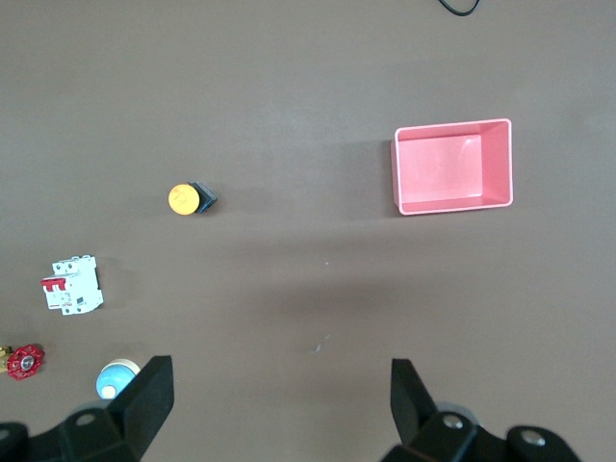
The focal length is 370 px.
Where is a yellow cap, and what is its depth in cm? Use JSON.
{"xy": [183, 196], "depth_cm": 47.0}
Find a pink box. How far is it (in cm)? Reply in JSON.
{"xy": [449, 167], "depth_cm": 53.3}
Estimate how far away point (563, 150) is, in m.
0.53
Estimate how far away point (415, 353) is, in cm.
57.4
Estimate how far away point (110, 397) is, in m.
0.55
